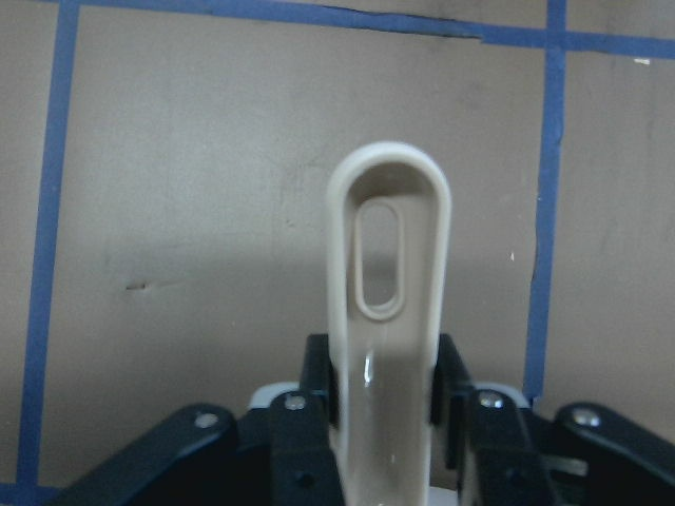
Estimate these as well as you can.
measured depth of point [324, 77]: 9.8 in.
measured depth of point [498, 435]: 3.7 in.
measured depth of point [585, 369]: 9.4 in.
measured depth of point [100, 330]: 9.4 in.
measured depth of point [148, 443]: 3.7 in.
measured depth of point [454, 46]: 9.8 in.
